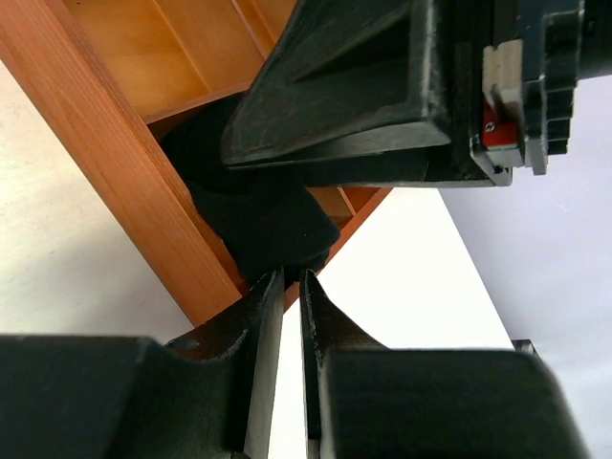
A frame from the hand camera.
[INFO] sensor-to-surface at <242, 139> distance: 12 cm.
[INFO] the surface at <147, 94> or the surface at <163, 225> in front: The surface at <163, 225>.
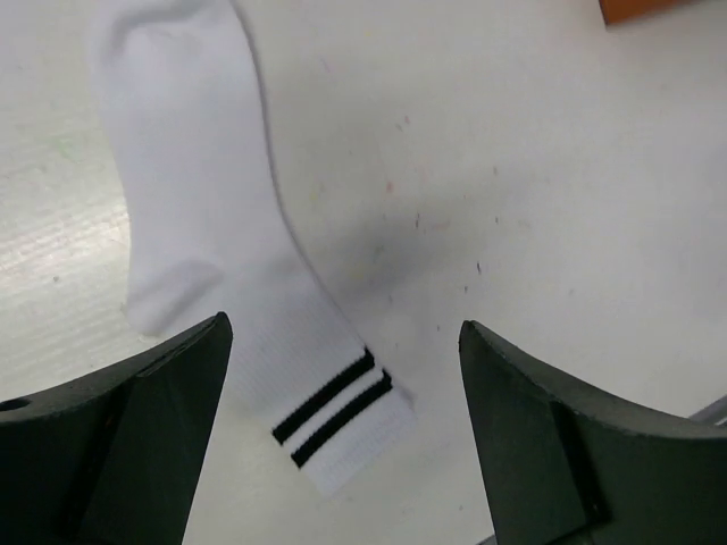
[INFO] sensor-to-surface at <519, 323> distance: 30 cm.
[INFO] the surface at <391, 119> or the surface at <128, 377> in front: The surface at <128, 377>.
